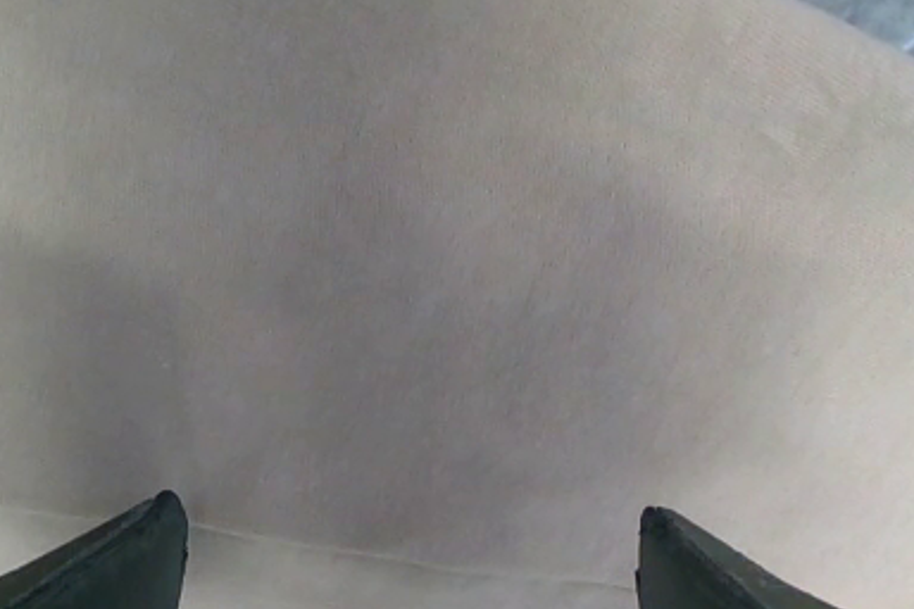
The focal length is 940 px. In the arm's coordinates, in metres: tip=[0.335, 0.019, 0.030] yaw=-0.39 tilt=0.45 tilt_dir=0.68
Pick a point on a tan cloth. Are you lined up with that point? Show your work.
Tan cloth: pixel (343, 193)
Spot straight below the gripper: (386, 462)
Error right in the image ≈ -0.005 m
Error up in the image ≈ 0.050 m
Image right, in the arm's axes = (cos(yaw), sin(yaw)) = (cos(-0.39), sin(-0.39)) = (0.925, -0.380)
Image up, in the arm's axes = (-sin(yaw), cos(yaw)) = (0.380, 0.925)
Move = error right · image right + error up · image up = -0.005 · (0.925, -0.380) + 0.050 · (0.380, 0.925) = (0.014, 0.048) m
Goal = tip + move = (0.335, 0.019) + (0.014, 0.048) = (0.349, 0.067) m
Length of the move = √(0.014² + 0.048²) = 0.050 m
Lined up (within 0.02 m)? 0.050 ≥ 0.02, so no
